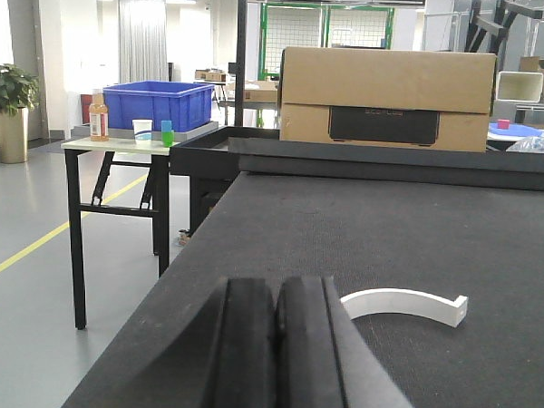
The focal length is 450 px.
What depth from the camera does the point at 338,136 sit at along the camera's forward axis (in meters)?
1.09

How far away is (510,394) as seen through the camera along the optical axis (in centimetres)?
36.5

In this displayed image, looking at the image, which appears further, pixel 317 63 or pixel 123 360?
pixel 317 63

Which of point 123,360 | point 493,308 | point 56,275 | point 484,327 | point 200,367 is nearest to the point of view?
point 200,367

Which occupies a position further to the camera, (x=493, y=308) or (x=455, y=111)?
(x=455, y=111)

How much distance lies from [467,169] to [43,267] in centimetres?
239.1

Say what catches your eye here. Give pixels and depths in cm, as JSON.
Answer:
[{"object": "side table", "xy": [115, 147], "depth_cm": 169.3}, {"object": "PVC pipe", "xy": [404, 303], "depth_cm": 47.8}, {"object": "cardboard box", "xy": [386, 101], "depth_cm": 105.7}, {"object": "blue bin", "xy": [158, 104], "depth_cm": 183.4}, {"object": "bottle", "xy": [99, 117], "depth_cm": 175.5}]

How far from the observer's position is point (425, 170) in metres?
1.06

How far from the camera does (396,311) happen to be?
48.3 cm

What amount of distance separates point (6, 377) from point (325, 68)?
63.34 inches

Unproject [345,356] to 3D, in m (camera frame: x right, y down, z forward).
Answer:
(0.013, 0.027, 0.083)

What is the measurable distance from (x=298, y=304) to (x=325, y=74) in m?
1.03

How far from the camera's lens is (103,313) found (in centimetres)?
213.6

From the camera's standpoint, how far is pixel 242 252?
0.63 m

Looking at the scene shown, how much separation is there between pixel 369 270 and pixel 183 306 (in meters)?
0.24

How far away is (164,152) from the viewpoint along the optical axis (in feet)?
5.36

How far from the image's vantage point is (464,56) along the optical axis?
3.358 feet

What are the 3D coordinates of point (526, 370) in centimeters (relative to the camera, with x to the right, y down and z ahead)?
(21.7, 14.2, 39.6)
